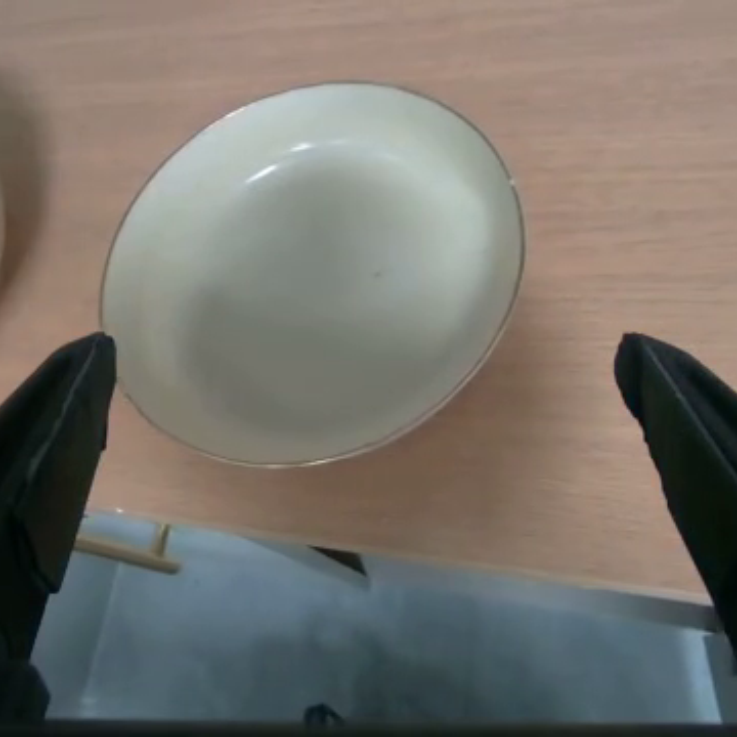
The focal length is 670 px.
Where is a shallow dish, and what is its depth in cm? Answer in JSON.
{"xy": [314, 265], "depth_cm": 26.4}
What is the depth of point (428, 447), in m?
0.222
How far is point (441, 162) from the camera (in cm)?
25.1
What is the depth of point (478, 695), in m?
0.876
